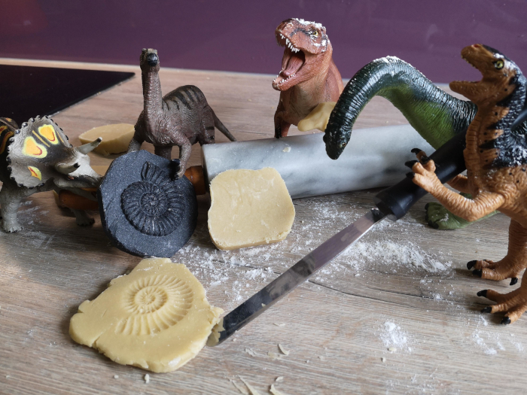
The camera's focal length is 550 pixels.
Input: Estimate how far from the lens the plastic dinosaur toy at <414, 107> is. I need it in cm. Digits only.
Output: 46.9
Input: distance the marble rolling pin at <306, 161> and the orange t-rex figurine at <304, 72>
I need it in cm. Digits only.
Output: 7.7
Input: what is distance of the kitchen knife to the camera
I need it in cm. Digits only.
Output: 36.9
